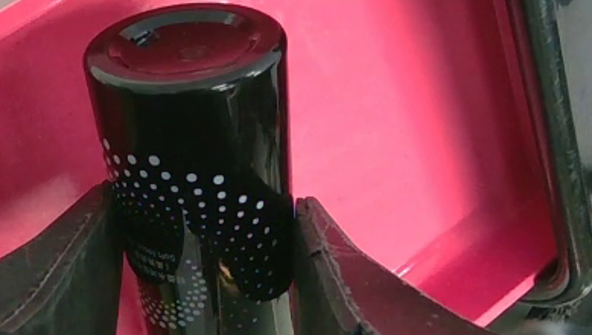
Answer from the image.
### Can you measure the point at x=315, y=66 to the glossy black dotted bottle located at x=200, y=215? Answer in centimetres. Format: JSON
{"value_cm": 7.1}

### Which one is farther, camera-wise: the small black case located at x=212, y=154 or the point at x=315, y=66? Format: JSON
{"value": "point at x=315, y=66"}

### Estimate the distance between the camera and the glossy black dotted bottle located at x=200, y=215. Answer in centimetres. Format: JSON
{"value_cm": 12.3}

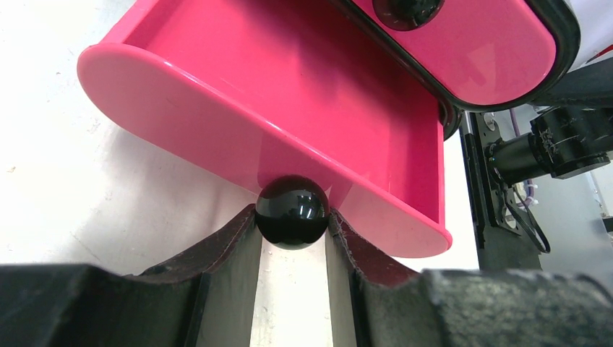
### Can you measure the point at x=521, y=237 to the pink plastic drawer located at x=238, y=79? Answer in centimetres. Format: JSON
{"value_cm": 46.6}

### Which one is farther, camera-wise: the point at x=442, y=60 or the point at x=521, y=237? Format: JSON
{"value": "point at x=521, y=237"}

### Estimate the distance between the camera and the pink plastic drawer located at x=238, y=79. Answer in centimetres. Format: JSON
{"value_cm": 17.1}

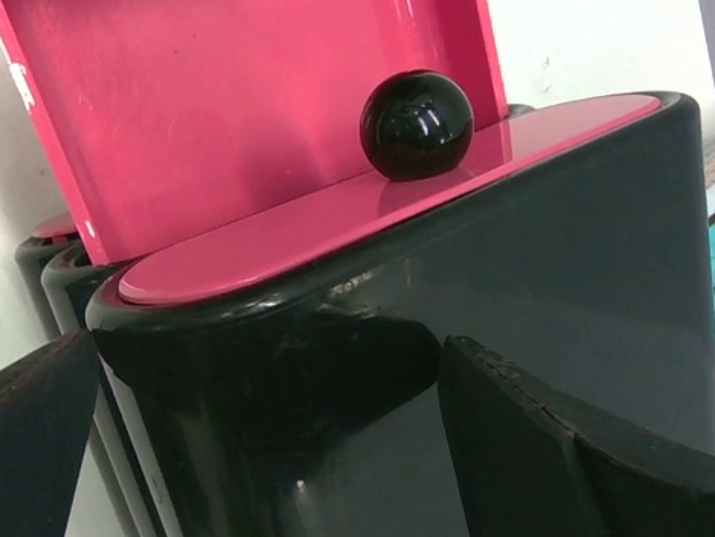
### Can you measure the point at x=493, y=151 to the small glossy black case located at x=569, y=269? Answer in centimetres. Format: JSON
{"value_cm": 3.8}

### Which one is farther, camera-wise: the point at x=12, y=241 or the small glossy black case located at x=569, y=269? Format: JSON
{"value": "point at x=12, y=241"}

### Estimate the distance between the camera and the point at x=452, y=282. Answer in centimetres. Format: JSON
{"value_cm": 15.3}

